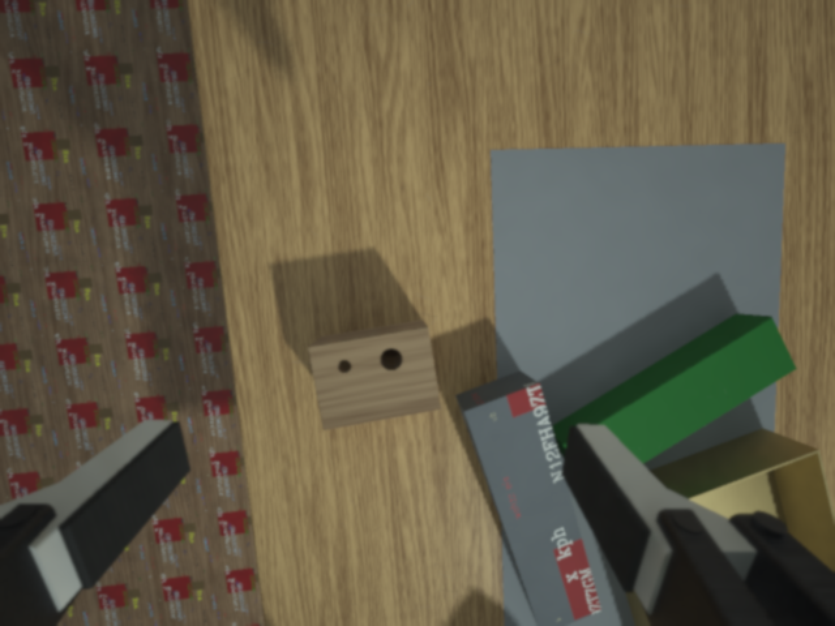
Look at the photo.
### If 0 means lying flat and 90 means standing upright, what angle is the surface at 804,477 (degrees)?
90

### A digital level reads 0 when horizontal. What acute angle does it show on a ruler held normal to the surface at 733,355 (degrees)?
90

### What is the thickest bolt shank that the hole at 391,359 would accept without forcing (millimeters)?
13

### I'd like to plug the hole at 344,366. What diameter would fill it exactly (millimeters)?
8

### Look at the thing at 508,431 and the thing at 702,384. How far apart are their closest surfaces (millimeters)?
4

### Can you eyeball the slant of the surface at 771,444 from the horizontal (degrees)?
90

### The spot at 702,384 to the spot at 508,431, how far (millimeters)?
134

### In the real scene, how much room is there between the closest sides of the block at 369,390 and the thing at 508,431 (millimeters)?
16

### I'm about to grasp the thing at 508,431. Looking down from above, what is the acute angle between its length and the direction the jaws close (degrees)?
69

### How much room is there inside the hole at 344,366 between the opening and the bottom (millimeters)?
8

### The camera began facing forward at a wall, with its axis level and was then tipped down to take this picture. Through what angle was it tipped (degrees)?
84

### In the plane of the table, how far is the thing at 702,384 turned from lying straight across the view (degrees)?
31

